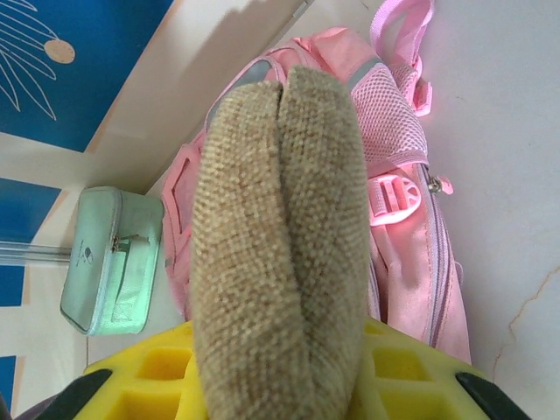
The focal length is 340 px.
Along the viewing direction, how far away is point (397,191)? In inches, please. 8.3
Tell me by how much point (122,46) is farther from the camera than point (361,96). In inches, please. 8.4
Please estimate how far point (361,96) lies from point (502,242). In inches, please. 5.8
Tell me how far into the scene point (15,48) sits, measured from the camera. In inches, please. 17.3
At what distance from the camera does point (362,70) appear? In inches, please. 10.5
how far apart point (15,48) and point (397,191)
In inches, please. 20.1
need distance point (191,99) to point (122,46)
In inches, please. 5.2
